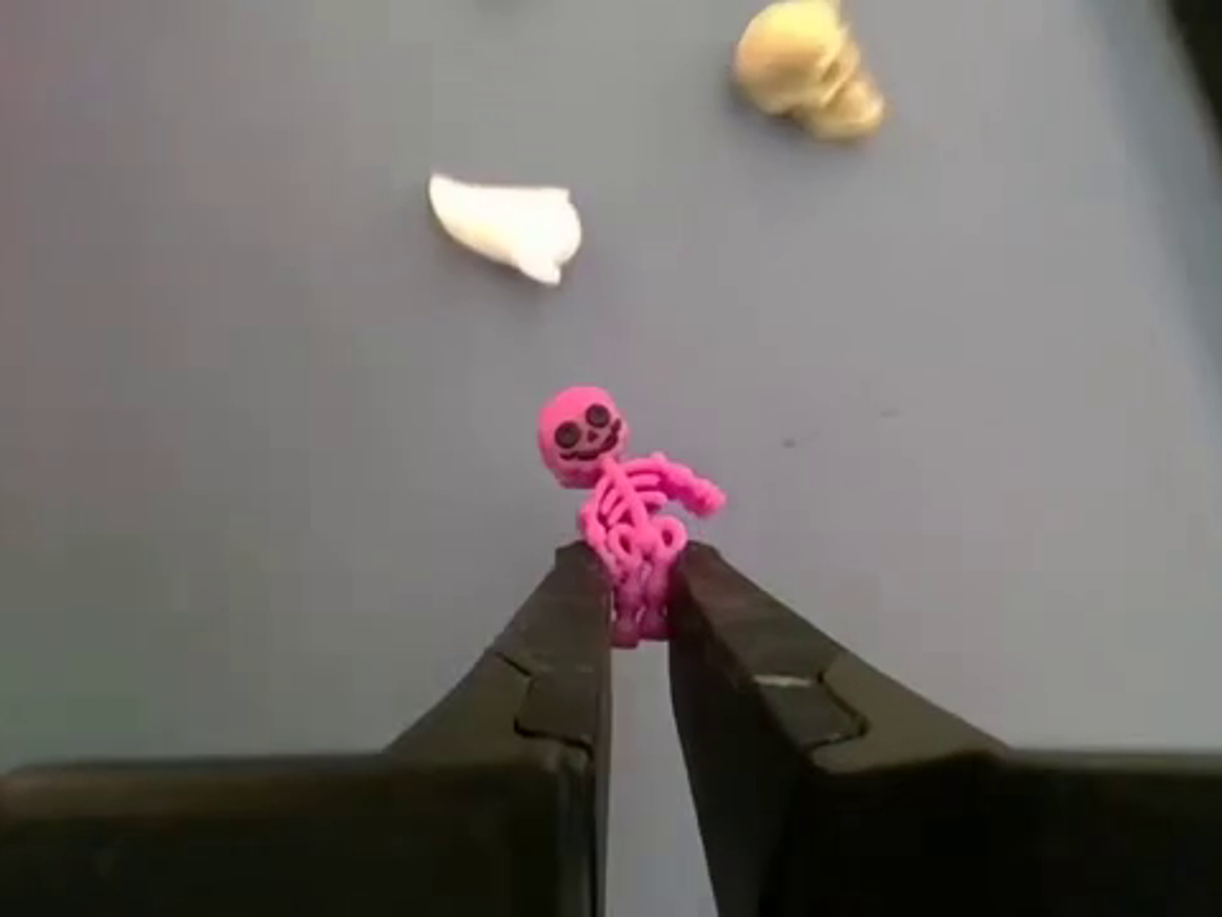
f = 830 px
Query: What's the distance from my viewpoint to the pink skeleton near <637, 536>?
A) 4 in
B) 7 in
Result: A
